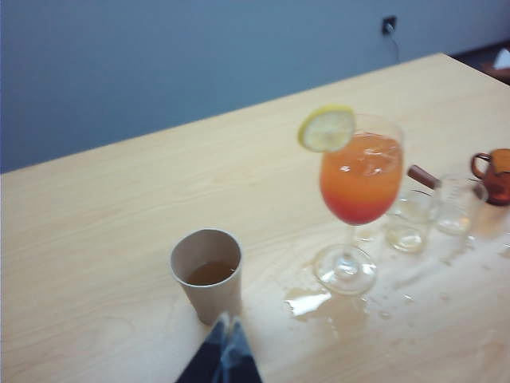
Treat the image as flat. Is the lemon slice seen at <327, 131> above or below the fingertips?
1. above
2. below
1. above

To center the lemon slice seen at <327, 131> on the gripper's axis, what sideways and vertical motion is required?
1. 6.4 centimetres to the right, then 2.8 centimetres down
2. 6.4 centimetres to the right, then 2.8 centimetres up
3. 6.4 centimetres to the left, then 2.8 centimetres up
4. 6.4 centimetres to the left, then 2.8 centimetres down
1. 6.4 centimetres to the right, then 2.8 centimetres down

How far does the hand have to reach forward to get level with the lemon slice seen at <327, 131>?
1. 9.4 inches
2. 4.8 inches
1. 9.4 inches

